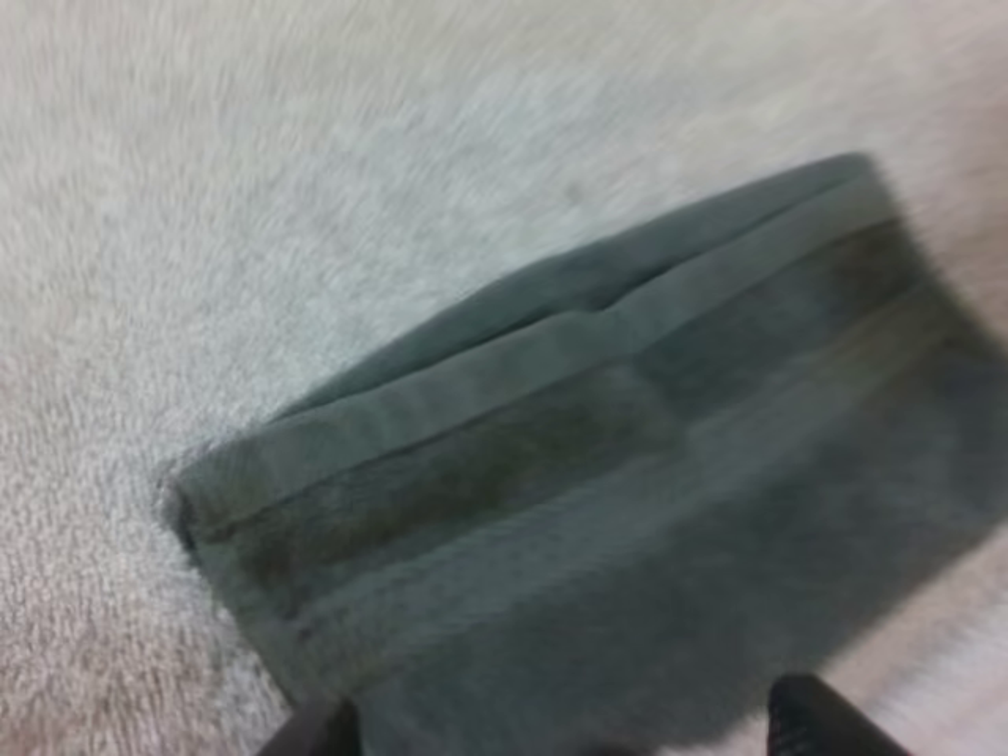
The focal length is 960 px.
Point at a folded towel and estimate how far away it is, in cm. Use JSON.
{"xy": [632, 518], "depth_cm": 24.0}
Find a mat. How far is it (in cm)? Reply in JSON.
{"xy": [237, 189], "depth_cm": 24.6}
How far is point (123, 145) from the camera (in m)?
0.236
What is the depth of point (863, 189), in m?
0.347
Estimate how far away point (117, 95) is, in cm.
23.8
